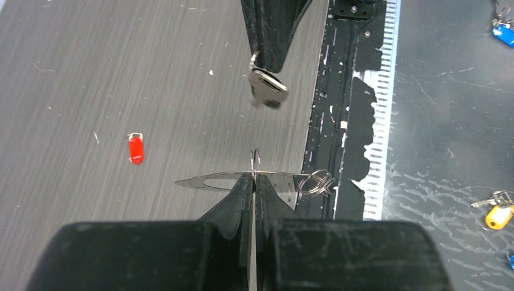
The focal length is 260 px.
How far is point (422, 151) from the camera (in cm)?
41.1
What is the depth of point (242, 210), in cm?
9.1
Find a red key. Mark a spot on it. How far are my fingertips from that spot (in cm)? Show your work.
Where the fingertips would meet: at (252, 178), depth ~ 14.9 cm
Red key: at (134, 136), depth ~ 46.8 cm
Forward = object depth - fingertip depth = 46.8 - 14.9 = 31.9 cm
Right of the fingertips ~ -21.6 cm
Down from the fingertips ~ -3.6 cm
Straight-line distance = sqrt(forward**2 + right**2 + down**2) = sqrt(31.9**2 + (-21.6)**2 + (-3.6)**2) = 38.7 cm
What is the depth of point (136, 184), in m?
0.446
